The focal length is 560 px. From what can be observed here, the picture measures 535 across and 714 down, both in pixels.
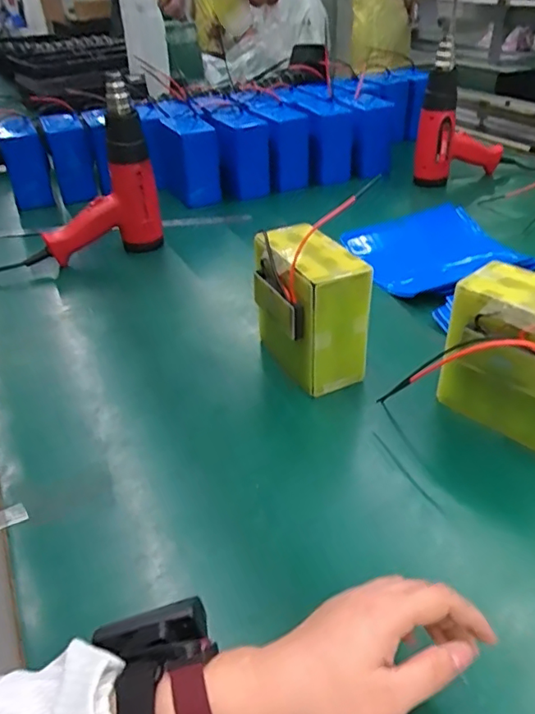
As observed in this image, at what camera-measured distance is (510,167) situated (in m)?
1.221

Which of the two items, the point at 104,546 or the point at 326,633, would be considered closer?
the point at 326,633

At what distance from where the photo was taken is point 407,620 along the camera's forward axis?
0.313m

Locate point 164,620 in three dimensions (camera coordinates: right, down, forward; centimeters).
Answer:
(-6.6, 17.0, 35.9)

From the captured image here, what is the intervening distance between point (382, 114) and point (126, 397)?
939 mm

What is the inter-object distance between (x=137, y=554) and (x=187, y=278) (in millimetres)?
506

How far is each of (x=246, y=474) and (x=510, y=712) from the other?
0.915 ft

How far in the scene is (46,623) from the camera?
0.422 m

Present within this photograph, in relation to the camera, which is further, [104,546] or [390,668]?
[104,546]

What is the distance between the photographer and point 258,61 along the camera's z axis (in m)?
1.748

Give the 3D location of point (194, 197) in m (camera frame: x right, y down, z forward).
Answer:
(-0.143, -0.311, 1.086)

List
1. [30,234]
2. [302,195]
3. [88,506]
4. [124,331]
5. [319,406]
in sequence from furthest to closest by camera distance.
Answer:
[302,195], [30,234], [124,331], [319,406], [88,506]

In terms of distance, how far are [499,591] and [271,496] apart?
20.5 cm

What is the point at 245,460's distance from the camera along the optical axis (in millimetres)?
560

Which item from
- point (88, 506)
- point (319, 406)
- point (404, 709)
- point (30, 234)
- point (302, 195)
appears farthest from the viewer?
point (302, 195)

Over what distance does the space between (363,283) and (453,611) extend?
0.334 metres

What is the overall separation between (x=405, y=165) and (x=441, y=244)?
37.2 centimetres

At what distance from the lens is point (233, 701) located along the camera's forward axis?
0.292 metres

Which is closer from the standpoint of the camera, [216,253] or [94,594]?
[94,594]

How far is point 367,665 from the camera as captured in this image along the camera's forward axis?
0.966 feet

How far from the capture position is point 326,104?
121.4cm

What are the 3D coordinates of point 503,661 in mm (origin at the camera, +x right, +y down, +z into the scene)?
(162, 209, 384)

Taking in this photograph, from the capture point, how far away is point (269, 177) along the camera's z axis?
114.0cm
